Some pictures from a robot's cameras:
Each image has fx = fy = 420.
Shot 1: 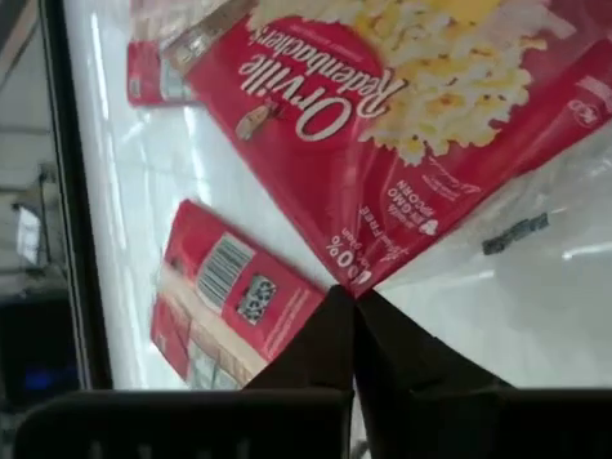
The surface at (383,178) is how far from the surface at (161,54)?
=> 221 mm
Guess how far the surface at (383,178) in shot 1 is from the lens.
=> 106 mm
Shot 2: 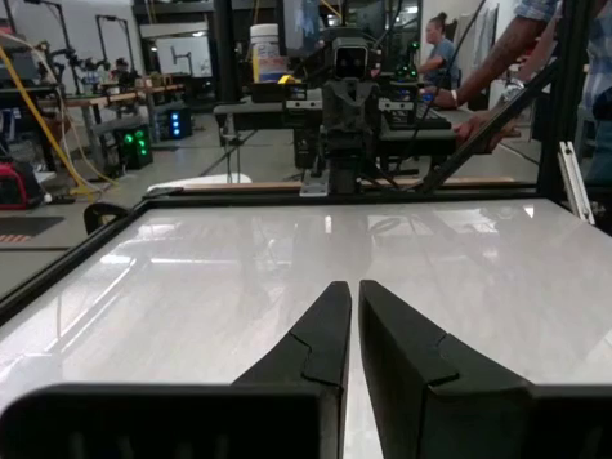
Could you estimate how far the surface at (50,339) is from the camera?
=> 403 mm
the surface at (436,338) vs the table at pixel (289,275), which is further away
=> the table at pixel (289,275)
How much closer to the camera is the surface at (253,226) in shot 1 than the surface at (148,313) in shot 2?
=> 209 mm
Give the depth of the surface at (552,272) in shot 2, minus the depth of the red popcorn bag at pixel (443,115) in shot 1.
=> 362 mm
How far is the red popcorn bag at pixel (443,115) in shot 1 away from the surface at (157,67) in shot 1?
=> 224 mm
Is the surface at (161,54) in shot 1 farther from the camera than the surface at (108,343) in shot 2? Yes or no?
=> no
